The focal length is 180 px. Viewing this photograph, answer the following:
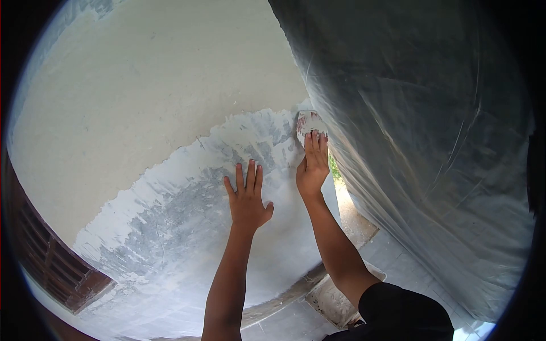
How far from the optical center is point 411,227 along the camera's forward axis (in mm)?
647

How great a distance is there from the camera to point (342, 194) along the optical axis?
5.647 ft

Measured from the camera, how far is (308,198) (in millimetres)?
394

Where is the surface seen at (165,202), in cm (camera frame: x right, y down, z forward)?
(-25.0, 6.4, 35.1)

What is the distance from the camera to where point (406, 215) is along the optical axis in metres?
0.62

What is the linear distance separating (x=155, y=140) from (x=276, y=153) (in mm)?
280

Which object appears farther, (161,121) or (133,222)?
(133,222)

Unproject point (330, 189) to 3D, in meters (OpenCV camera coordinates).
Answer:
(0.202, 0.053, 0.591)

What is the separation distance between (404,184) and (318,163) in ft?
1.34

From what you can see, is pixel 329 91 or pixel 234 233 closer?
pixel 234 233

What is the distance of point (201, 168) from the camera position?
0.36 metres

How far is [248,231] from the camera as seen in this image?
36.7cm

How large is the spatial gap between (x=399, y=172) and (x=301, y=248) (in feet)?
1.64

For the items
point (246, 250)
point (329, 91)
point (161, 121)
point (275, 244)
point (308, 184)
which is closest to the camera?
point (161, 121)

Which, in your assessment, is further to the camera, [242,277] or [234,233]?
[234,233]

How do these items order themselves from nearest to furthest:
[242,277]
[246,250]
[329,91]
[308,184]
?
[242,277]
[246,250]
[308,184]
[329,91]

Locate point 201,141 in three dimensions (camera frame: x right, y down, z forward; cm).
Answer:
(-14.6, -6.9, 33.5)

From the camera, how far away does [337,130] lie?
0.63 metres

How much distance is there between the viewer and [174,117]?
28.8 cm

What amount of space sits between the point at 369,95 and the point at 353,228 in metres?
1.30

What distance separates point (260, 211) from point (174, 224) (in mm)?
226

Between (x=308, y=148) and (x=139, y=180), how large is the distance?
0.39 meters

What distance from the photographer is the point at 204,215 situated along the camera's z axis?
411 mm
